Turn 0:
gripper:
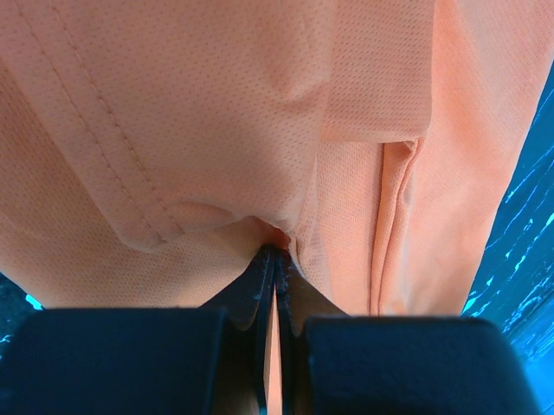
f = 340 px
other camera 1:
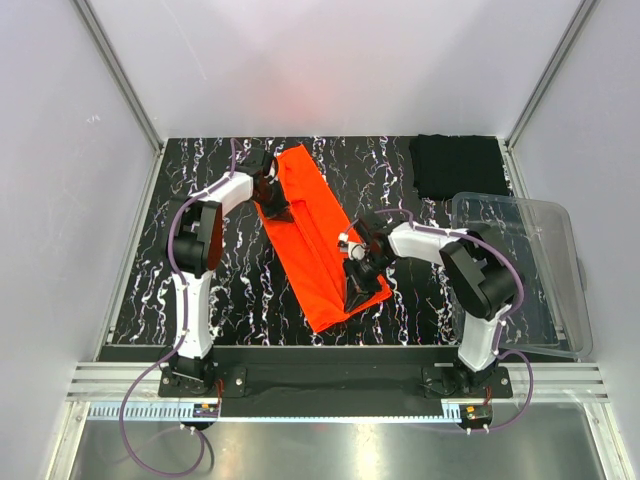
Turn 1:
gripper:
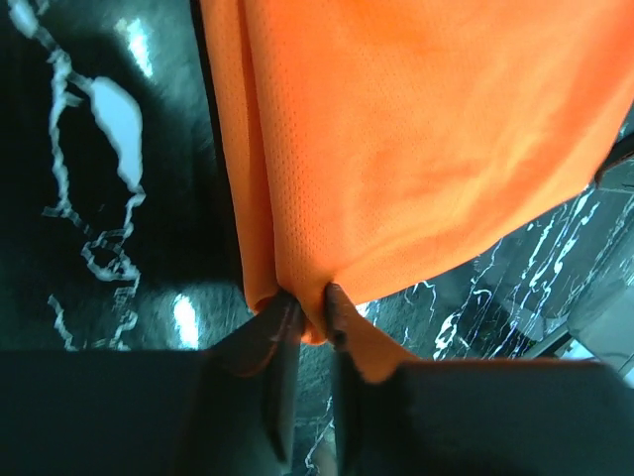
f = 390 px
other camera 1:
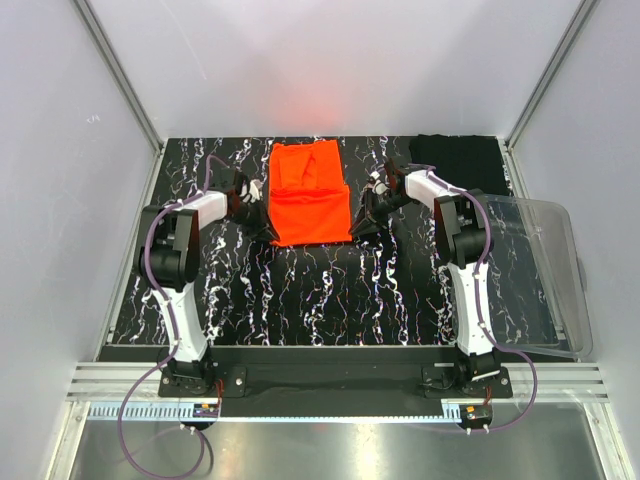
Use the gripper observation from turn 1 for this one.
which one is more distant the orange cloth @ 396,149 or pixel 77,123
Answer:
orange cloth @ 396,149
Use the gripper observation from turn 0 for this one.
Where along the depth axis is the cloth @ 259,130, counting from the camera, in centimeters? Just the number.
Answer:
9.1
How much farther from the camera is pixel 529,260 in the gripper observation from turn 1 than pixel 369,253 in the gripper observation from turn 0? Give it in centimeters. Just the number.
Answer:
14.0
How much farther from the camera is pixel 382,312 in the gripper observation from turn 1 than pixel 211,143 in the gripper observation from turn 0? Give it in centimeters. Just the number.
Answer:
12.0
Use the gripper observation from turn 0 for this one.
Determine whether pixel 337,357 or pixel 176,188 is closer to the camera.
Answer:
pixel 337,357
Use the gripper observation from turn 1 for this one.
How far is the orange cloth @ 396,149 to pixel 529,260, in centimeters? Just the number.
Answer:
23.5
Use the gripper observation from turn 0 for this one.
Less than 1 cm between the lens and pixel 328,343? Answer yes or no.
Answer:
no
